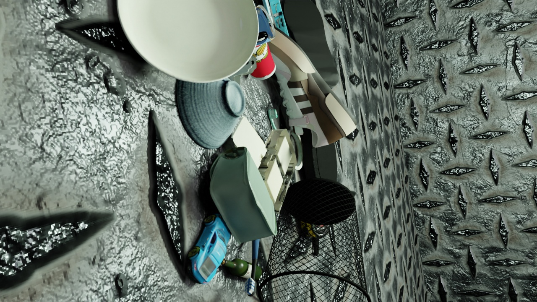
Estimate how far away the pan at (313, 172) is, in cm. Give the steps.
Edge pixels: (317, 148), (317, 254)
Real span ~ 26.5 cm
Apparent span = 254 - 148 = 106 px
Focal length ~ 380 px
Depth = focal length * real span / apparent span = 380 * 26.5 / 106 = 95.0 cm
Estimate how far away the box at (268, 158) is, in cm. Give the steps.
Edge pixels: (243, 116), (279, 211)
Real span ~ 18.2 cm
Apparent span = sqrt((279 - 243)**2 + (211 - 116)**2) = 102 px
Depth = focal length * real span / apparent span = 380 * 18.2 / 102 = 67.8 cm
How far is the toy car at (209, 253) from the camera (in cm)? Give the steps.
Edge pixels: (223, 220), (195, 279)
Real span ~ 9.0 cm
Apparent span = sqrt((223 - 195)**2 + (279 - 220)**2) = 65 px
Depth = focal length * real span / apparent span = 380 * 9.0 / 65 = 52.6 cm
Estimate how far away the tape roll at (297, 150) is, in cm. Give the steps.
Edge pixels: (292, 130), (298, 170)
Real span ~ 9.2 cm
Apparent span = sqrt((298 - 292)**2 + (170 - 130)**2) = 40 px
Depth = focal length * real span / apparent span = 380 * 9.2 / 40 = 87.4 cm
